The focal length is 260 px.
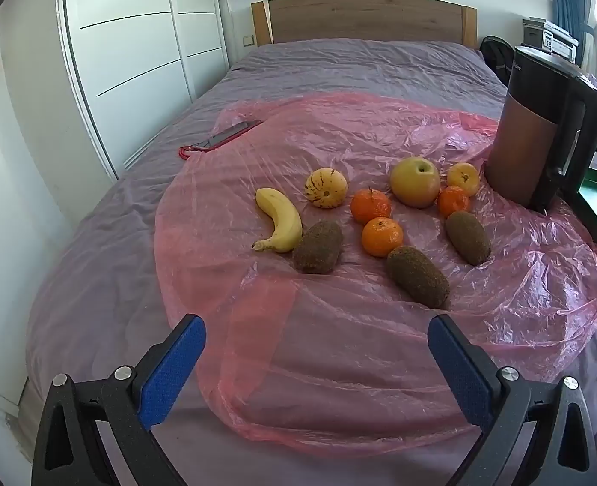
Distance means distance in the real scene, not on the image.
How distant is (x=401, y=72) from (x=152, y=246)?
3.576ft

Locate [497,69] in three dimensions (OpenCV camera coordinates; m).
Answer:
(1.306, -1.161, 1.076)

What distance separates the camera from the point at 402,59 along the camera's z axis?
3.350ft

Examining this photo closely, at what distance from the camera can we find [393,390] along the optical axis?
160 mm

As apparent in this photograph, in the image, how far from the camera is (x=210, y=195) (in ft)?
1.202

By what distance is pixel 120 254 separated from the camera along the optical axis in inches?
12.47

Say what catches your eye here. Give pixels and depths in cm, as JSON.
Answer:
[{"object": "striped yellow fruit", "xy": [326, 187], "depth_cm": 31.4}, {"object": "bed", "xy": [111, 277], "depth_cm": 29.0}, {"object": "banana", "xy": [280, 219], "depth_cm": 30.0}, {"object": "small yellow apple", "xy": [463, 178], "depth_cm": 30.7}, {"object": "pink plastic sheet", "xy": [355, 358], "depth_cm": 18.4}, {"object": "large apple", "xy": [415, 181], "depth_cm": 29.6}]

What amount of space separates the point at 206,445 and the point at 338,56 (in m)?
1.491

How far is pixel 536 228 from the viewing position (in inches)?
9.41

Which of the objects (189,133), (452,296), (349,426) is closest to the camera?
(349,426)

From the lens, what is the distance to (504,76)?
1085 millimetres

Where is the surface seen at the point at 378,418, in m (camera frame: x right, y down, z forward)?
(0.053, 0.122, 0.147)

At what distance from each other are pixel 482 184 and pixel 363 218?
23.3 cm

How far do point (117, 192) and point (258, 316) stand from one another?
1.429 feet

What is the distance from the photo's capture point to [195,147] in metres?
0.537

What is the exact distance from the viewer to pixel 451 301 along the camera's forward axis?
21.3 centimetres

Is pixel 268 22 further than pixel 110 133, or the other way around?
pixel 268 22

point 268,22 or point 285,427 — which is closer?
point 285,427
